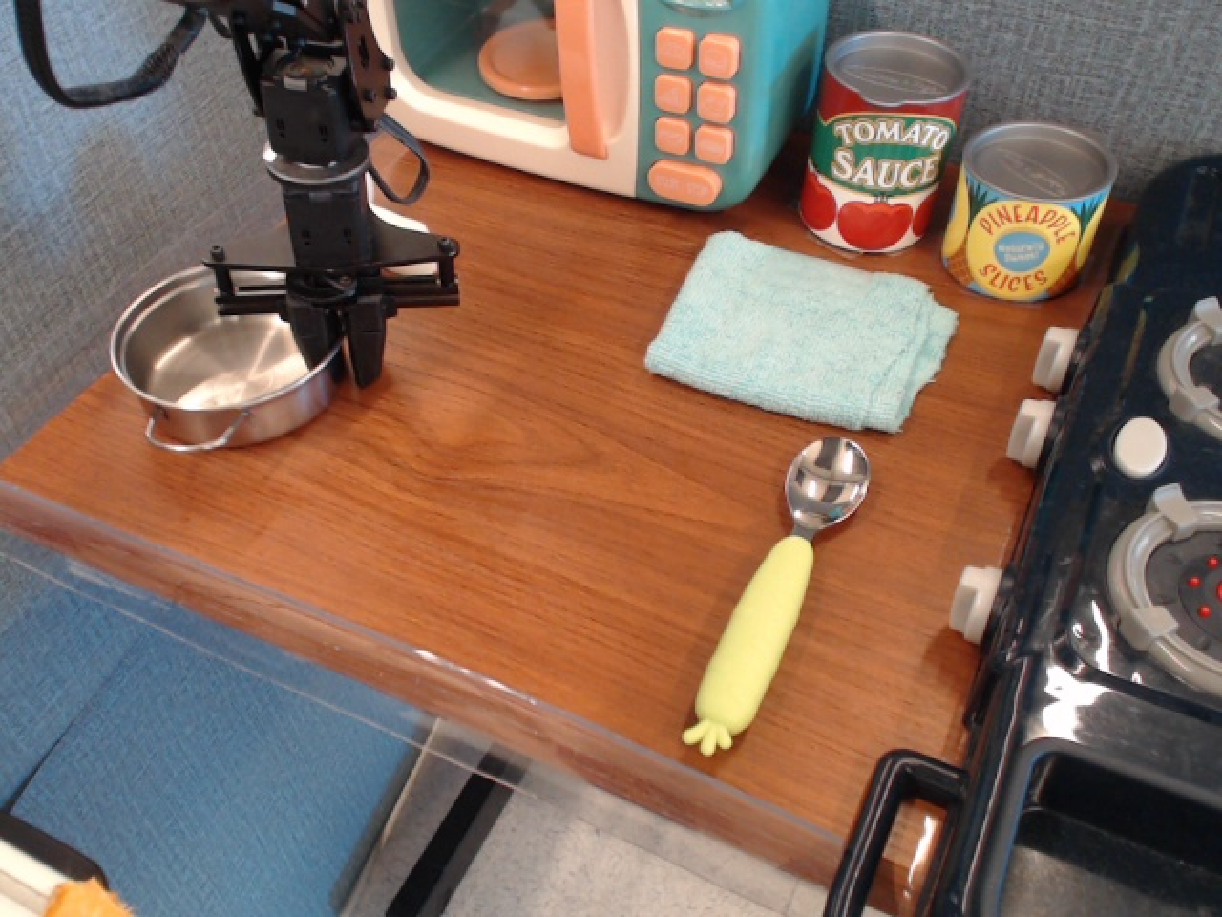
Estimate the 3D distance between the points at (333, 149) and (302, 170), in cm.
1.4
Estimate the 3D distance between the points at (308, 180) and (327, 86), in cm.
3.6
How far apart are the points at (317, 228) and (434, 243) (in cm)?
5.1
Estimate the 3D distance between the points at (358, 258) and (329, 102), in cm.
6.9
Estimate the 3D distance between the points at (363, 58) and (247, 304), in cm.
12.2
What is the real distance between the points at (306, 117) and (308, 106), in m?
0.005
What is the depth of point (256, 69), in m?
0.42
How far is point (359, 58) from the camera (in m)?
0.41
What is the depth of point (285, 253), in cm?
47.3
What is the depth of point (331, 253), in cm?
46.5
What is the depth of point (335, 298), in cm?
48.8
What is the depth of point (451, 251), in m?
0.48
